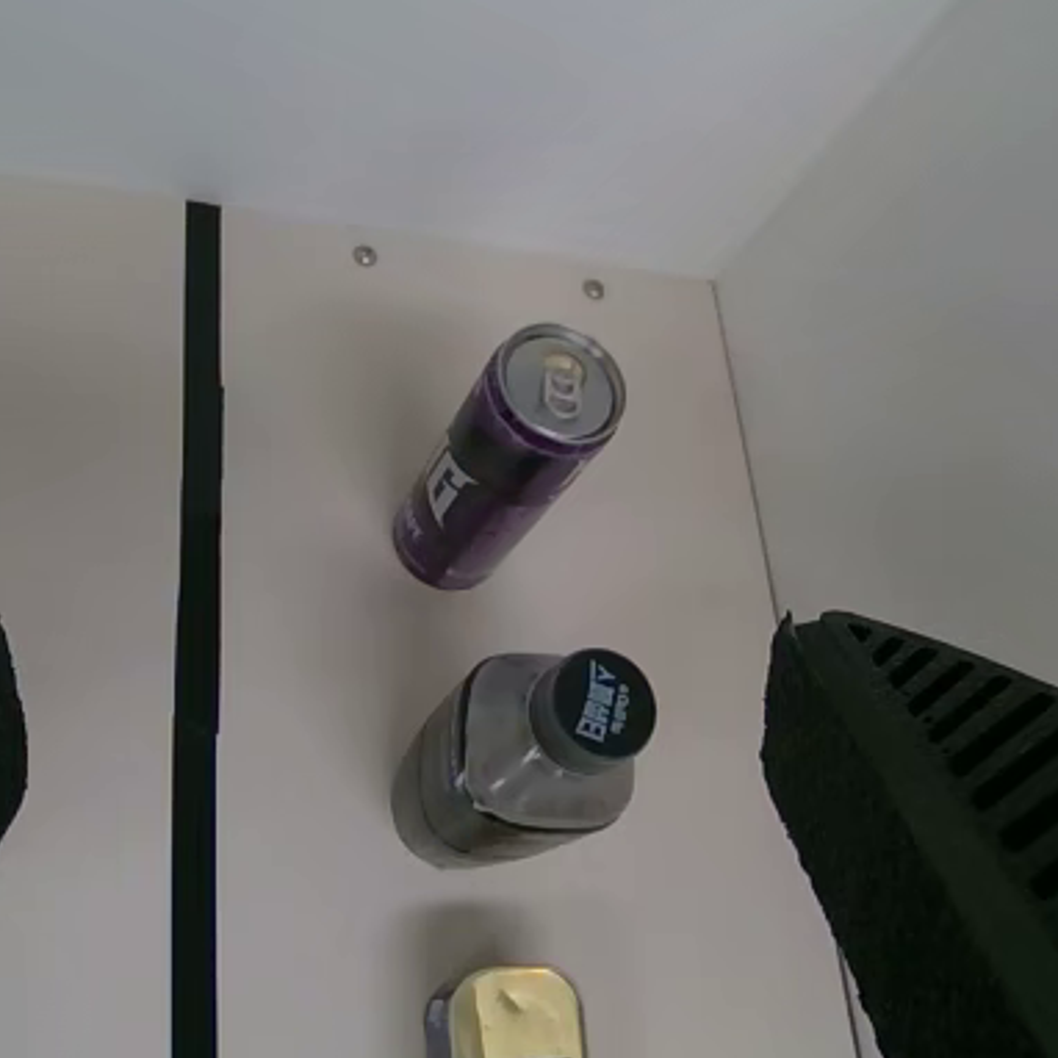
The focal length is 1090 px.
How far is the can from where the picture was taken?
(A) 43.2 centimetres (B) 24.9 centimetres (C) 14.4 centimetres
(A)
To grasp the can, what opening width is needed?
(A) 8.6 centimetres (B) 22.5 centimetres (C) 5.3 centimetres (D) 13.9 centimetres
(C)
